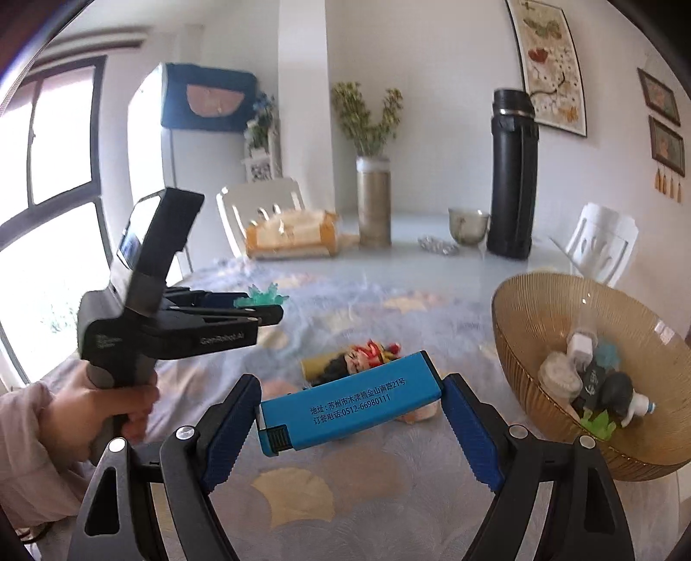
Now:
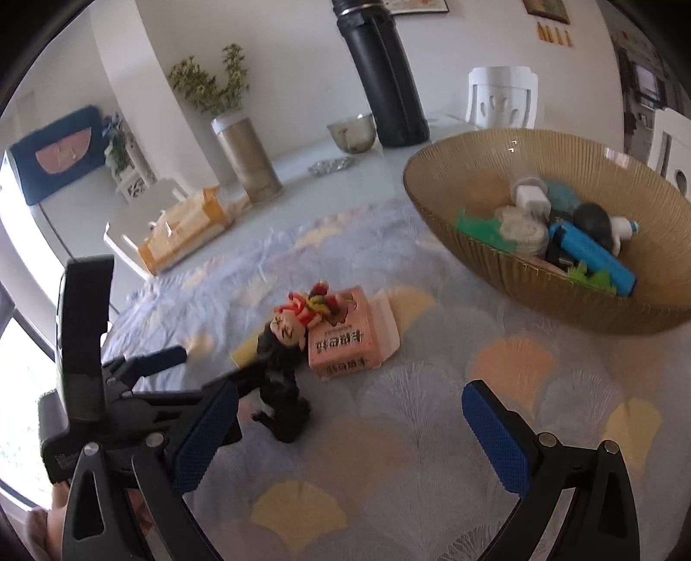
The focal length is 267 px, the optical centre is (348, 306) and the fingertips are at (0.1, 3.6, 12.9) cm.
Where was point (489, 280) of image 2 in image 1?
[518, 397]
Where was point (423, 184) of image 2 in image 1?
[506, 305]
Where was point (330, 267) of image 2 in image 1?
[407, 335]
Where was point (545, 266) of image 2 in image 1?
[563, 406]
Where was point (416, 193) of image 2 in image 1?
[496, 309]
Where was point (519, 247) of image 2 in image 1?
[556, 389]
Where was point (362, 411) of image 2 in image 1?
[384, 446]
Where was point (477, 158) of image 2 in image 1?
[556, 298]
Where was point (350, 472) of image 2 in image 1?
[354, 484]
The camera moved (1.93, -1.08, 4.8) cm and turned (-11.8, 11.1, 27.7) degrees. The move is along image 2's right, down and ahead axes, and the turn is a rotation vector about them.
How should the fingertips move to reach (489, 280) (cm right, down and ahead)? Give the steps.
Same point in image 1: (518, 397)
Lens distortion: too large to triangulate
Depth: about 12.0 cm
Right of the camera: about 7.1 cm
Down from the camera: about -1.3 cm
From the fingertips = (right, down, depth) - fingertips = (7.1, -1.3, 12.0) - (0.1, 3.6, 12.9) = (7.0, -4.9, -0.9) cm
Is that point where the fingertips would close? no
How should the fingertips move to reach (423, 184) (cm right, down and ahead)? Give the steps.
Same point in image 1: (506, 305)
Lens distortion: too large to triangulate
Depth: about 18.8 cm
Right of the camera: about 5.9 cm
Down from the camera: about -9.6 cm
From the fingertips = (right, down, depth) - fingertips = (5.9, -9.6, 18.8) - (0.1, 3.6, 12.9) = (5.8, -13.2, 5.9) cm
Is that point where the fingertips would close? no
